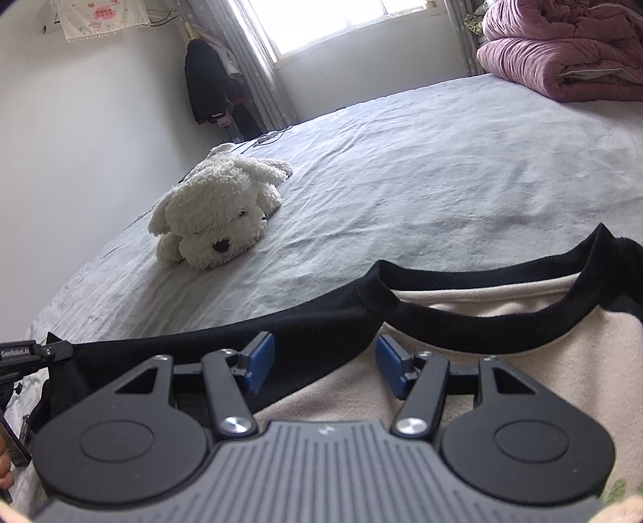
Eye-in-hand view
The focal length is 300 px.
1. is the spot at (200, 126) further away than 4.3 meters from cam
nope
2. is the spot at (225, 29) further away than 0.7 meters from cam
yep
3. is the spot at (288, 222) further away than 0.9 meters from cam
nope
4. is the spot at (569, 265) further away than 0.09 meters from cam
yep
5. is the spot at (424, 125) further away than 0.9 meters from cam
nope
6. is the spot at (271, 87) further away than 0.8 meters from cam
yep
